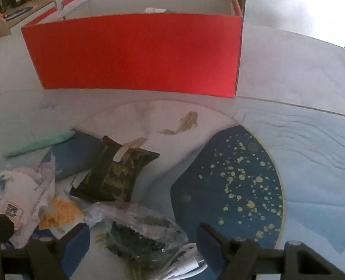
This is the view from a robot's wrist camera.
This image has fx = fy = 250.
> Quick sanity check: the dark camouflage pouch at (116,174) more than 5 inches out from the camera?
yes
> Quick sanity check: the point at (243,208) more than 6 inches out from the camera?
yes
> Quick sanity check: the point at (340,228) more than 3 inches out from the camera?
yes
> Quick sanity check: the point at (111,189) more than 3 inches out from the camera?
yes
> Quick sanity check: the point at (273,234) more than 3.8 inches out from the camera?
yes
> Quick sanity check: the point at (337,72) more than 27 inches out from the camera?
no
